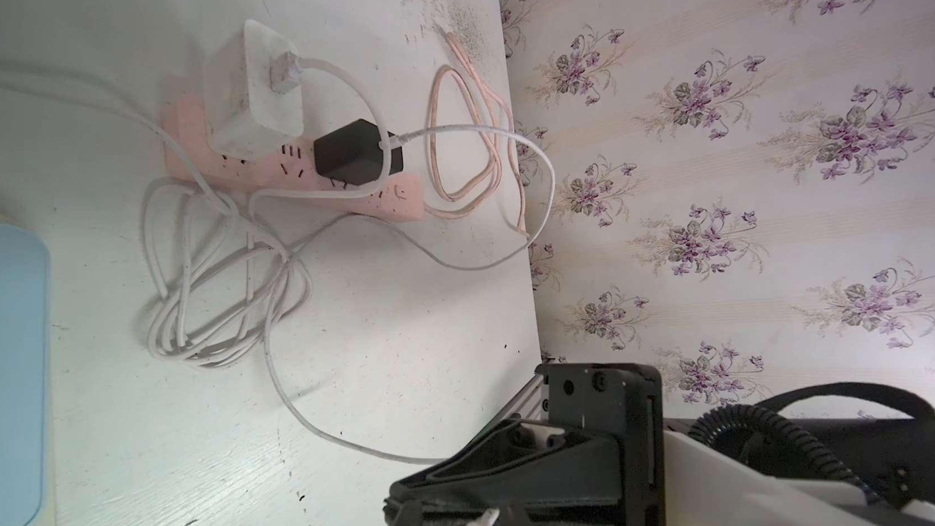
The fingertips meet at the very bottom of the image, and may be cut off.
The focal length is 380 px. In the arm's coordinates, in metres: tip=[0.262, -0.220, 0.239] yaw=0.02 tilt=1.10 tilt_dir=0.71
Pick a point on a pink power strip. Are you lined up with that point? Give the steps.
Pink power strip: at (294, 173)
Where the gripper would land if lowered vertically: (136, 429)
Gap right in the picture ≈ 0.068 m
Gap up in the picture ≈ 0.169 m
Picture right, in the arm's axes = (cos(yaw), sin(yaw)) = (cos(0.02), sin(0.02)) = (1.000, 0.020)
Picture up, in the arm's axes = (-sin(yaw), cos(yaw)) = (-0.020, 1.000)
Move = gap right × picture right + gap up × picture up = 0.068 × (1.000, 0.020) + 0.169 × (-0.020, 1.000) = (0.065, 0.170) m
New position = tip + move = (0.262, -0.220) + (0.065, 0.170) = (0.327, -0.050) m
Distance to move = √(0.065² + 0.170²) = 0.182 m
Lined up (within 0.02 m)? 0.182 ≥ 0.02, so no
